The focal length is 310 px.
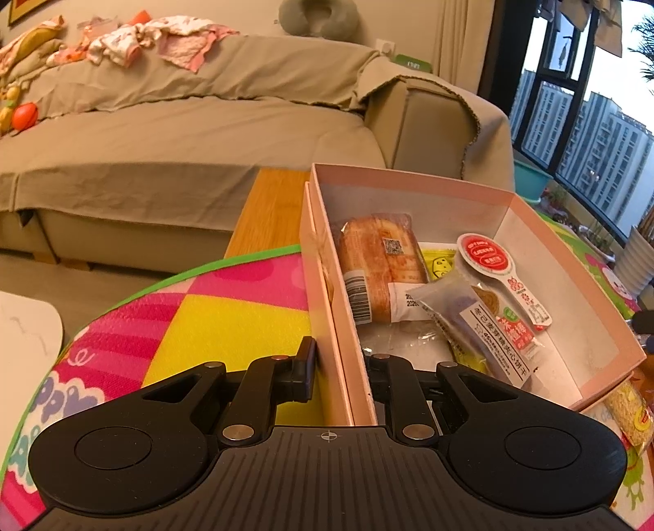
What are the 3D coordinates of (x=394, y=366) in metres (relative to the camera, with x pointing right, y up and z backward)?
(0.021, -0.030, -0.090)

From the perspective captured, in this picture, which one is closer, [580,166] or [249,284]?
[249,284]

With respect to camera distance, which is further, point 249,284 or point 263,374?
point 249,284

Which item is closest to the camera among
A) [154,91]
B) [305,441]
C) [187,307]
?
[305,441]

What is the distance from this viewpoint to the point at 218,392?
0.078 metres

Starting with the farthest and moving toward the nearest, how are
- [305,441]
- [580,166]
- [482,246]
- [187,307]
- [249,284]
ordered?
1. [580,166]
2. [482,246]
3. [249,284]
4. [187,307]
5. [305,441]

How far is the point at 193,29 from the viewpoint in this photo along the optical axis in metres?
0.801

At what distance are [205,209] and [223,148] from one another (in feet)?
0.476

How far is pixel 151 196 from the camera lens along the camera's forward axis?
0.626 m

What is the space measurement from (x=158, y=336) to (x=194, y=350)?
2.6 cm

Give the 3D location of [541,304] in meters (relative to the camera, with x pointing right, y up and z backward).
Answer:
(0.174, -0.027, -0.204)

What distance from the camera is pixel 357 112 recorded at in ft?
3.263

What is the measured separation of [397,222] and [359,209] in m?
0.033

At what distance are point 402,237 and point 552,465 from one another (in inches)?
6.98

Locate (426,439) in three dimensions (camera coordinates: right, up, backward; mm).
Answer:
(21, -37, -57)

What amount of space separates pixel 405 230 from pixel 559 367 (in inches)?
6.20

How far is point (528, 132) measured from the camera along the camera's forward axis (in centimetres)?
249.8

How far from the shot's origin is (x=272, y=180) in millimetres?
344

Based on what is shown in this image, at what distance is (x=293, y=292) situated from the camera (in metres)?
0.203

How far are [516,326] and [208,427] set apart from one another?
201 mm

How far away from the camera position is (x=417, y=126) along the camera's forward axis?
1.831ft

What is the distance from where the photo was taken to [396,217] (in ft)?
0.726

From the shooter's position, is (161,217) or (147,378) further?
(161,217)
